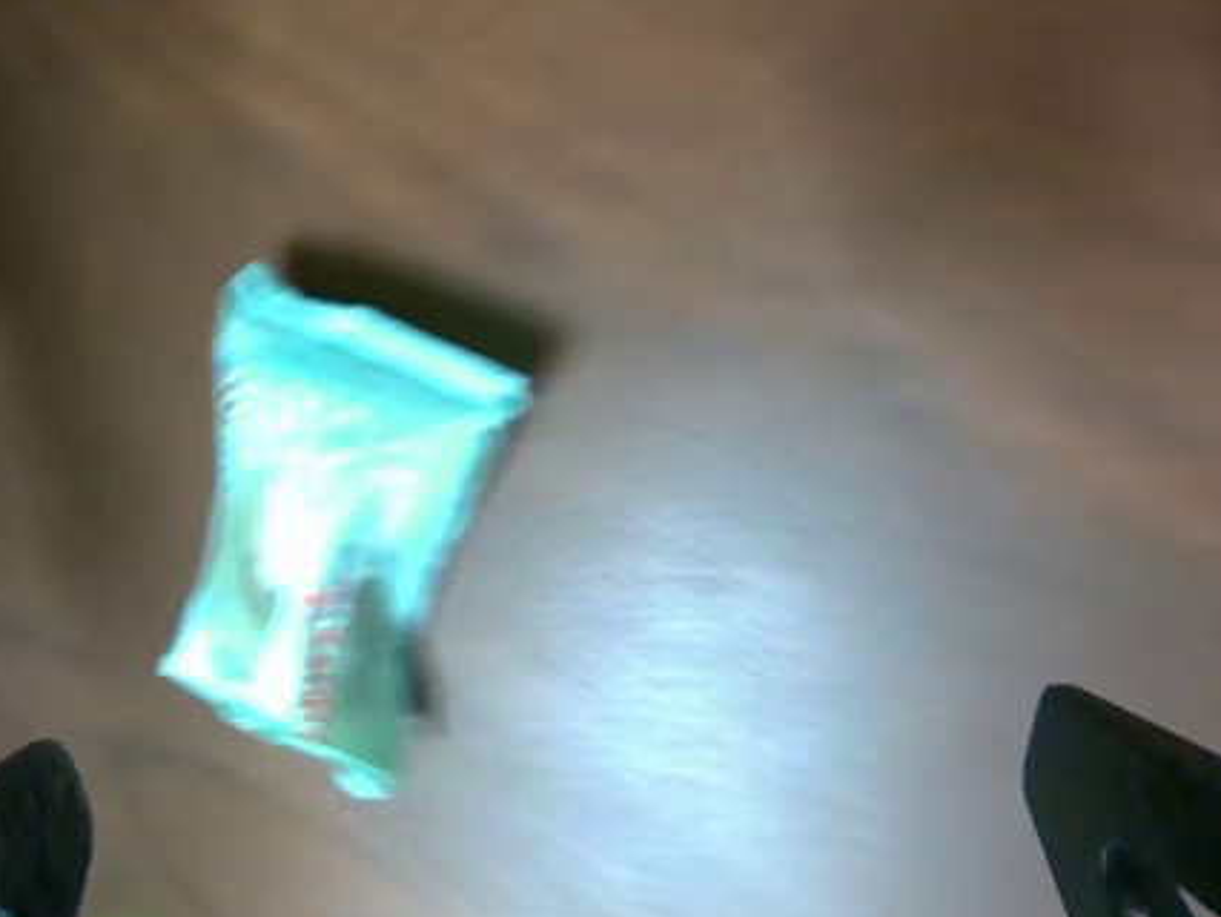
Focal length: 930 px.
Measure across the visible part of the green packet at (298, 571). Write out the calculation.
Physical size ≈ 11.2 cm
Opposite edges: (245, 728), (386, 315)
Size in the image = √((386 − 245)² + (728 − 315)²) = 436 px
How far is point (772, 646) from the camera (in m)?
0.201
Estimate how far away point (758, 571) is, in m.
0.199
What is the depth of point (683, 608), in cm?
21.0
